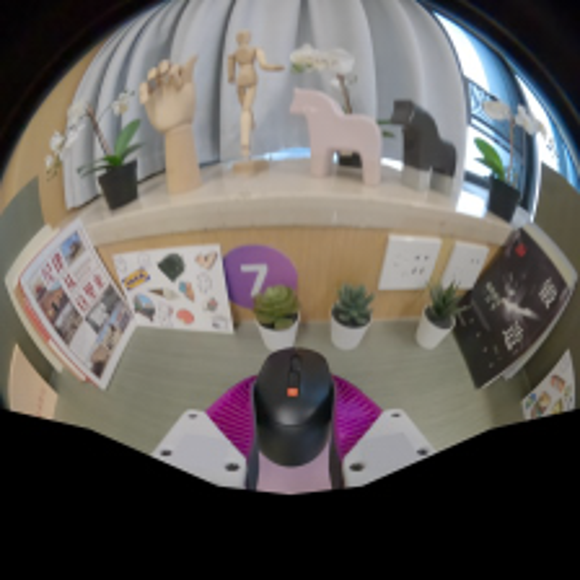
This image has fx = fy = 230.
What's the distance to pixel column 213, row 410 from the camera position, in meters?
Approximately 0.100m.

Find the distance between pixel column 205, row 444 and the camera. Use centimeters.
Roughly 7.2cm.

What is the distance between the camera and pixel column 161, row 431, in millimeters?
About 224mm from the camera.

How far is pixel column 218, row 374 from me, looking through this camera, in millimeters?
304mm.

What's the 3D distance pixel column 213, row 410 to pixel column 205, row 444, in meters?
approx 0.029m

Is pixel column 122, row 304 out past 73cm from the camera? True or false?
false

